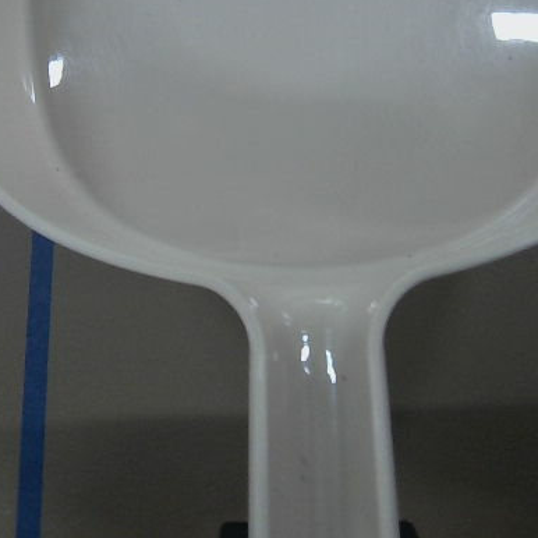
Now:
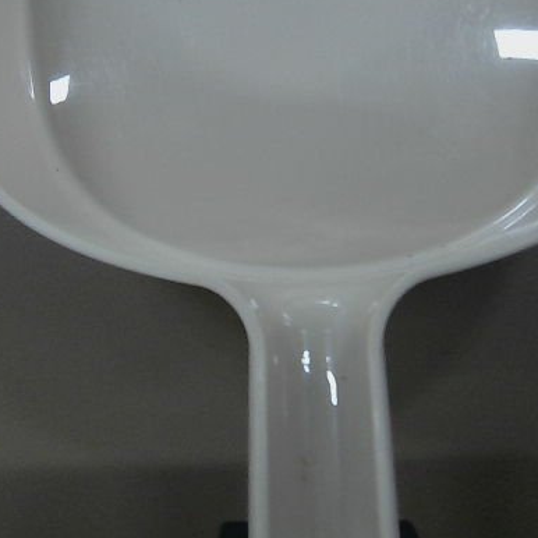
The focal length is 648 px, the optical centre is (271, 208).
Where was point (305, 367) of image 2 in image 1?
moved
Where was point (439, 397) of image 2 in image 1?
[457, 358]
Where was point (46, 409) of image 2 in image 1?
[133, 369]
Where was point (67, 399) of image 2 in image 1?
[150, 361]
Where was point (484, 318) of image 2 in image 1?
[493, 292]
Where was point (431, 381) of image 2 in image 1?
[450, 344]
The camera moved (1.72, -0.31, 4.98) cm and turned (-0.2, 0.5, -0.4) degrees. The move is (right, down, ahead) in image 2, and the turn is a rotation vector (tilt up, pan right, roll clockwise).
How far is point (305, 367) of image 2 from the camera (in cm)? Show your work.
Same point in image 1: it moved, so can't triangulate
Depth ~ 14.9 cm
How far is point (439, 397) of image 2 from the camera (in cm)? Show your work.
Same point in image 1: (457, 358)
Lens distortion: small
Without the rotation = (457, 358) rotated by (0.2, -0.5, 0.4) degrees = (450, 357)
Shift in y = 357 - 397 = -40 px
Pixels from centre = 357 - 208 = 149 px
Depth = (focal length * move down - pixels from centre * move ahead) / shift = (648 * (-0.31) - 149 * 4.98) / (-40) = (-200.88 - 742.02) / (-40) = -942.9 / (-40) = 23.6 cm
